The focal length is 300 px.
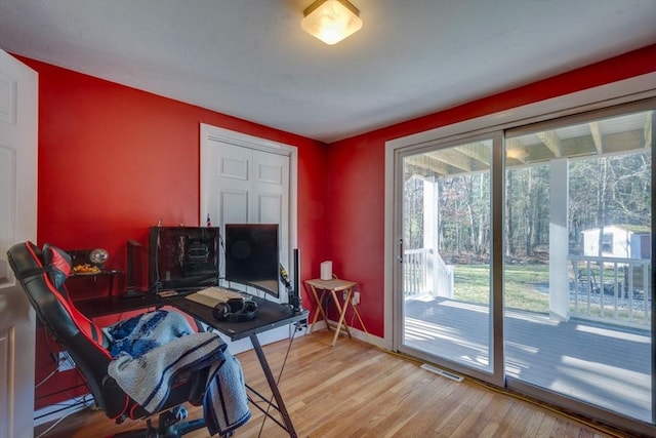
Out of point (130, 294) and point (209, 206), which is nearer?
point (130, 294)

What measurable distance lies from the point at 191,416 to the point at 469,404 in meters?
1.94

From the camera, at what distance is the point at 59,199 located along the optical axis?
1.98 metres

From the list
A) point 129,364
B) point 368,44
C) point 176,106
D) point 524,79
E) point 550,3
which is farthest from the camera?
point 176,106

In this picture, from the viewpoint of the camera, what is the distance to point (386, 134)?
314 cm

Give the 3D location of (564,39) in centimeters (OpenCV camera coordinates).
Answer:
(133, -101, 167)

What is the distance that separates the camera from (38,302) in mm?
1128

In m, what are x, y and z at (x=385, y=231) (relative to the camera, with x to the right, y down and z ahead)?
(0.60, 0.13, 3.08)

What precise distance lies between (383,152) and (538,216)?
1.53 meters

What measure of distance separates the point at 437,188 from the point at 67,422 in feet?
10.8

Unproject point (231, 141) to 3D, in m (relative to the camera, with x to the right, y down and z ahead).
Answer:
(-0.95, -0.76, 2.90)

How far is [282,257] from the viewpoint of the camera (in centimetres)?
336

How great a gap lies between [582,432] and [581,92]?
2.16 m

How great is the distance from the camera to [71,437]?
176 cm

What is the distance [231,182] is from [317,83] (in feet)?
4.25

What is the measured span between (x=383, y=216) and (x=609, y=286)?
1798 millimetres

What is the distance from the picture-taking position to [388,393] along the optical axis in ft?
7.43

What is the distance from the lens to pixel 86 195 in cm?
209

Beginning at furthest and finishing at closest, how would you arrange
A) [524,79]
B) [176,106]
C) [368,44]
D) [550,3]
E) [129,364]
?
1. [176,106]
2. [524,79]
3. [368,44]
4. [550,3]
5. [129,364]

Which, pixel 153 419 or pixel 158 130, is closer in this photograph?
pixel 153 419

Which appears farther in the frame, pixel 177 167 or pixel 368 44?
pixel 177 167

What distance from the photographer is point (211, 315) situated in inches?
62.6

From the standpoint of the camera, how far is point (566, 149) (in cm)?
217
